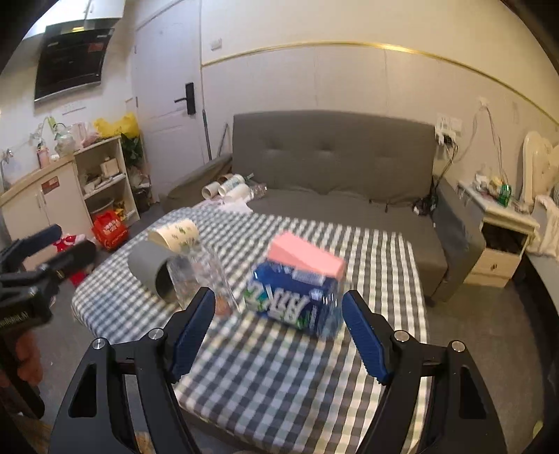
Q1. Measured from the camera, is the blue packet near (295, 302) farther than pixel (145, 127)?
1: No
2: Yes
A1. 1: No

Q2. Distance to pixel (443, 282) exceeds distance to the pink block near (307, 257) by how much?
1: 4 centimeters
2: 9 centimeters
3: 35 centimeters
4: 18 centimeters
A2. 3: 35 centimeters

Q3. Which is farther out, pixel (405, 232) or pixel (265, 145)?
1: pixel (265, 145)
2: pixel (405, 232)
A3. 1: pixel (265, 145)

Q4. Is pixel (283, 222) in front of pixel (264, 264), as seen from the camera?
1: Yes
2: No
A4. 2: No

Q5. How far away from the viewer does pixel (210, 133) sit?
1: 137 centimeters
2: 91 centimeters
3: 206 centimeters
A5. 1: 137 centimeters

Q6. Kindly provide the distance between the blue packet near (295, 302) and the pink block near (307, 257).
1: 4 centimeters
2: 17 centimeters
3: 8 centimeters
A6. 3: 8 centimeters

